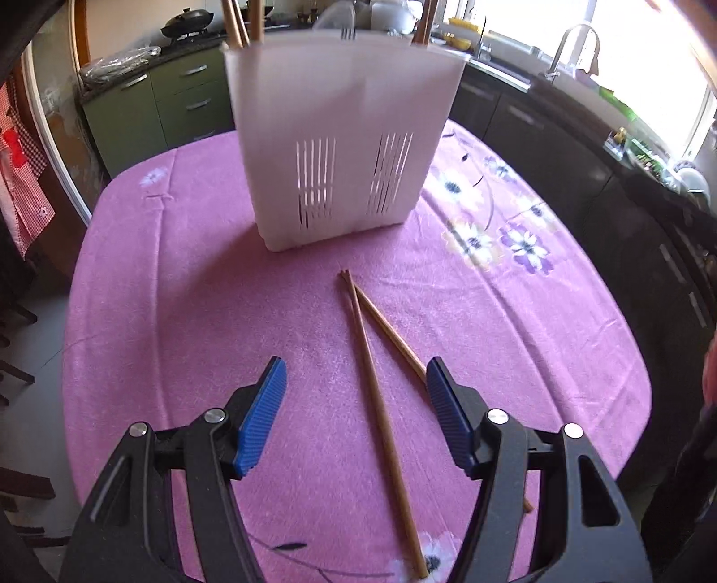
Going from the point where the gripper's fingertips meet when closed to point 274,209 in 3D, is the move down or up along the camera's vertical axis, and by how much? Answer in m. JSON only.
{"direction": "up", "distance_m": 0.092}

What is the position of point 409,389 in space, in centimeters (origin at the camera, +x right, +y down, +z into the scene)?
(3.5, 6.1, 17.0)

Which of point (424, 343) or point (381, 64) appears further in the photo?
point (424, 343)

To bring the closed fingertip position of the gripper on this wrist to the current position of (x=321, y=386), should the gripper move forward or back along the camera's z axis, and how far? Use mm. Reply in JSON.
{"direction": "forward", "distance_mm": 35}

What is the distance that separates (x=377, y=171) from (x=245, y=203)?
0.449 ft

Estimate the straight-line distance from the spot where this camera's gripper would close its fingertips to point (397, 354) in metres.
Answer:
0.059

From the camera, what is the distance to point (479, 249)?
241mm

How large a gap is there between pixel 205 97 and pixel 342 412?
170.3 cm

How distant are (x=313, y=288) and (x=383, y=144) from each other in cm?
11.3

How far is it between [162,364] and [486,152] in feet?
1.587

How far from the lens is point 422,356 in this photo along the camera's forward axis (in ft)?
0.598

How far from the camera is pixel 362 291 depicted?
20.4 centimetres

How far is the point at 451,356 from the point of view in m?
0.184

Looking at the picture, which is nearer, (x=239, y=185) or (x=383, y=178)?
(x=383, y=178)

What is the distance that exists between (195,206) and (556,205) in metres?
0.887

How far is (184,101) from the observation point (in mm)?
1010

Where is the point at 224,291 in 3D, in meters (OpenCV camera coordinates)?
(-0.099, -0.002, 0.192)

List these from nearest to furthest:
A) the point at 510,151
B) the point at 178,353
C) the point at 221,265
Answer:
1. the point at 178,353
2. the point at 221,265
3. the point at 510,151

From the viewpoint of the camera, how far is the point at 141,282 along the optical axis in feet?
0.612

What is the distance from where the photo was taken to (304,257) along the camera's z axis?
0.706 ft

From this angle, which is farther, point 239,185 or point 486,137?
point 486,137

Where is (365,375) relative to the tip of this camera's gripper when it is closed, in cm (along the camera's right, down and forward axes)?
(0.7, 1.7, 4.1)

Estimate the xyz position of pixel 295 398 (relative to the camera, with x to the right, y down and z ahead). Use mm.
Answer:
(-37, 64, 160)

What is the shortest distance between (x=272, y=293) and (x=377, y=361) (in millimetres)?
90

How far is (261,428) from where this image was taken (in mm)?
82

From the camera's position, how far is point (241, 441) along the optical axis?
2.64 inches

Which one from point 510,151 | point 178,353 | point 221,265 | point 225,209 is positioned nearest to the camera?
point 178,353
